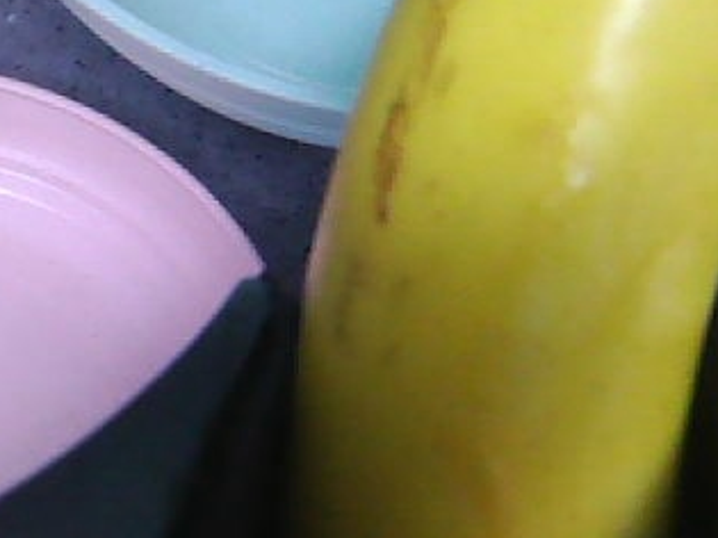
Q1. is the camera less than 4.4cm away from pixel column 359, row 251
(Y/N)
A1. N

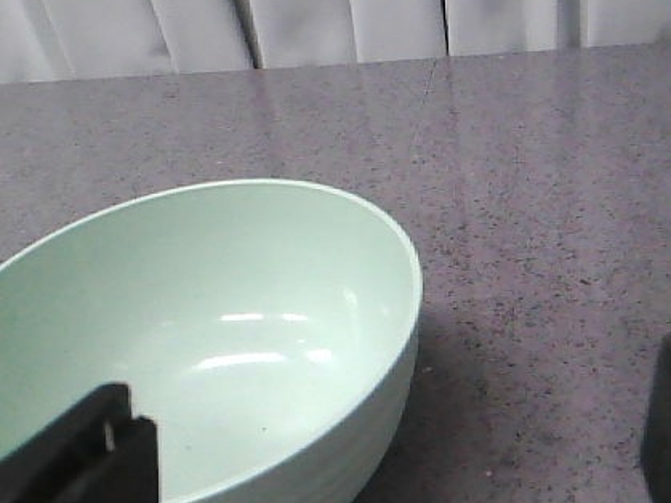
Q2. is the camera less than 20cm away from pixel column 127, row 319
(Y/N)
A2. N

